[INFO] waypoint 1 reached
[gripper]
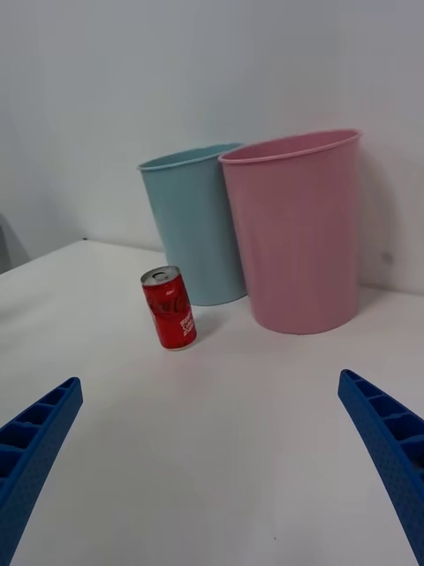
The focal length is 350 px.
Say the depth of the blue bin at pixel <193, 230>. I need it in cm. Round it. 50
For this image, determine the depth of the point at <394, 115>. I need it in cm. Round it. 39
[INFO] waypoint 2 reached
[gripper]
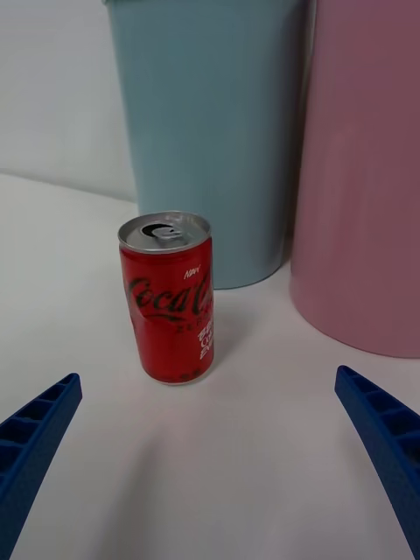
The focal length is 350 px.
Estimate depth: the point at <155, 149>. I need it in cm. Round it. 27
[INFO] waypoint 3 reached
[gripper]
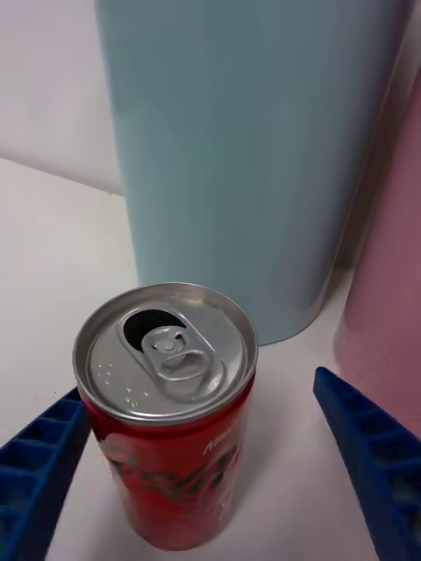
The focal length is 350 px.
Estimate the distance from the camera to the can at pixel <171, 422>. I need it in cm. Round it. 8
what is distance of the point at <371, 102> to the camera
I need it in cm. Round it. 15
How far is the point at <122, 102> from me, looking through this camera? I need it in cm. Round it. 17
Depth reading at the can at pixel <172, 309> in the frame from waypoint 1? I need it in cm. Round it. 44
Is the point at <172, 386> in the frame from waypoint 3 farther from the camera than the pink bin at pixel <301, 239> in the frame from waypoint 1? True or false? false
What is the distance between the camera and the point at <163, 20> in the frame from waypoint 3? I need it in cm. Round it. 13
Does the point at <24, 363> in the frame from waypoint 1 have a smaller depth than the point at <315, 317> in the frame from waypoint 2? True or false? false
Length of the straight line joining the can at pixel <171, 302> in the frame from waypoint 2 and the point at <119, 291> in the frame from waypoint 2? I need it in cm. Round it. 15
